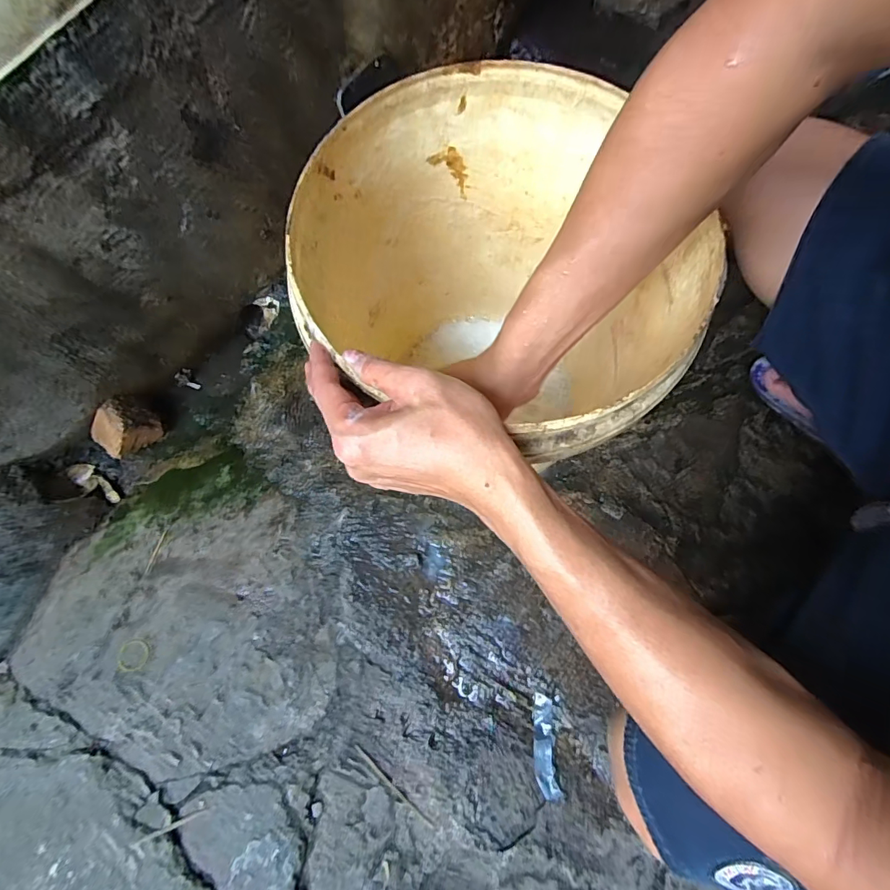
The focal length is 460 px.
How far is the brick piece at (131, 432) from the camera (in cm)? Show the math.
Endpoints: (92, 441), (152, 411)
Actual span ≈ 10.5 cm
Apparent span = √((152 - 92)² + (441 - 411)²) = 67 px
Distance = focal length · actual span / apparent span = 460 · 10.5 / 67 = 72.1 cm
